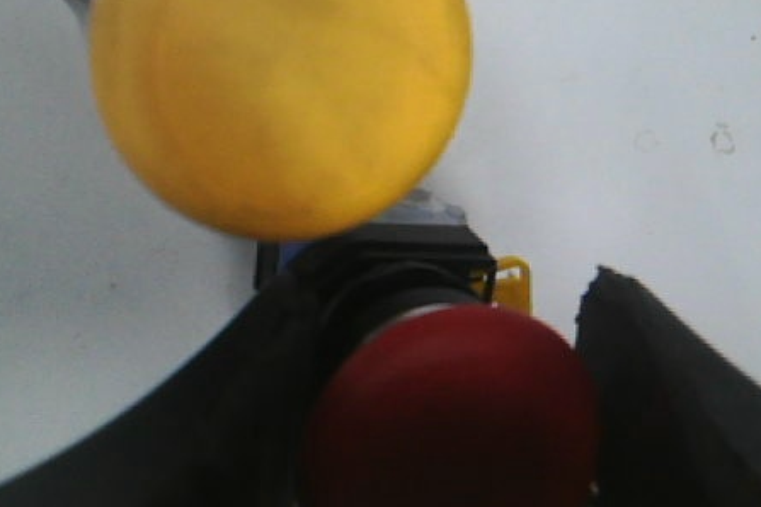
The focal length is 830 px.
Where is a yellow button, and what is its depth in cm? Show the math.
Position in the image: (283, 22)
Opposite edges: (92, 50), (469, 50)
Span in pixels = 469 − 92 = 377 px
Real span ≈ 3.7 cm
Distance = focal length × real span ÷ span in pixels = 830 × 3.7 ÷ 377 = 8.1 cm
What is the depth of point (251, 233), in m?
0.085
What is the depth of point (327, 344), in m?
0.122
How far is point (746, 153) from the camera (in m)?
0.212
